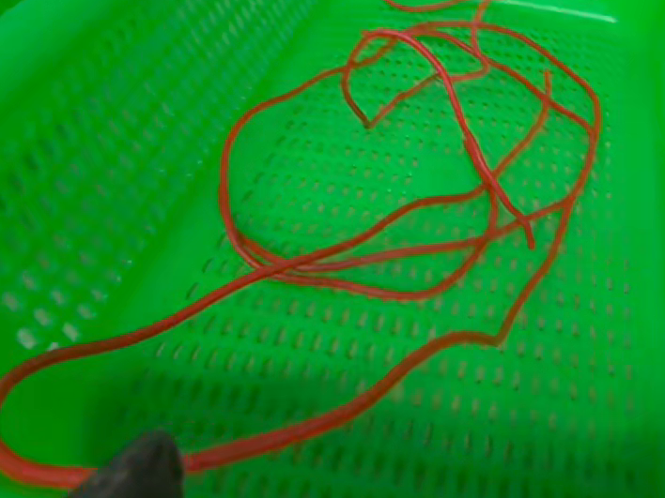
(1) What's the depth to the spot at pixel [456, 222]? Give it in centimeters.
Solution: 26.5
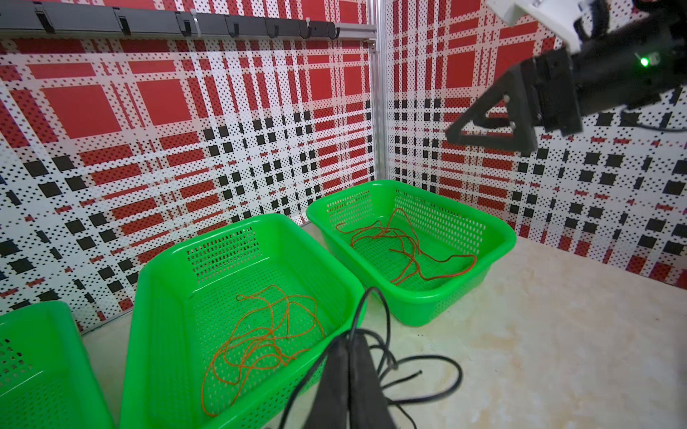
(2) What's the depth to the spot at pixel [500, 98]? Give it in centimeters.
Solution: 20.5
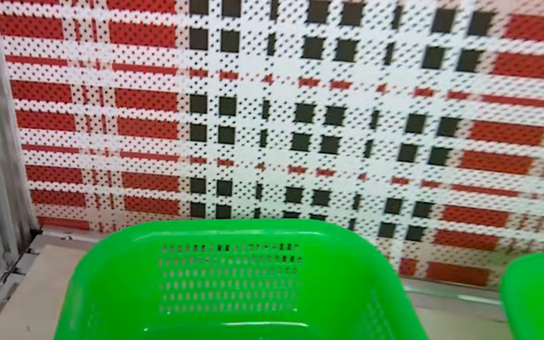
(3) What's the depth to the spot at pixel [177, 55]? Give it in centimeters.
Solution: 45.1
